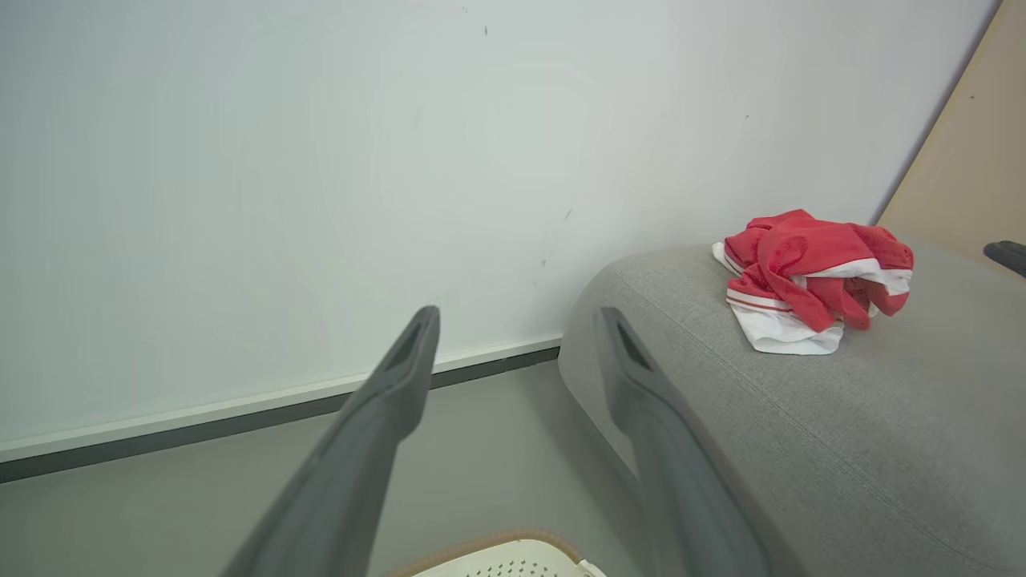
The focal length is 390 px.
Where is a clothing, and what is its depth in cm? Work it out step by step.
Position in the image: (809, 276)
Edges: (738, 319), (884, 229)
Apparent span = √((884 − 738)² + (319 − 229)²) = 172 px
Real span ≈ 20.0 cm
Depth = focal length × real span ÷ apparent span = 390 × 20.0 ÷ 172 = 45.3 cm
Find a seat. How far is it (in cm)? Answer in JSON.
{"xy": [842, 433], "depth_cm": 35.4}
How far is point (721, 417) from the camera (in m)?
0.418
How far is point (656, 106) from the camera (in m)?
0.629
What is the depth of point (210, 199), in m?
0.424
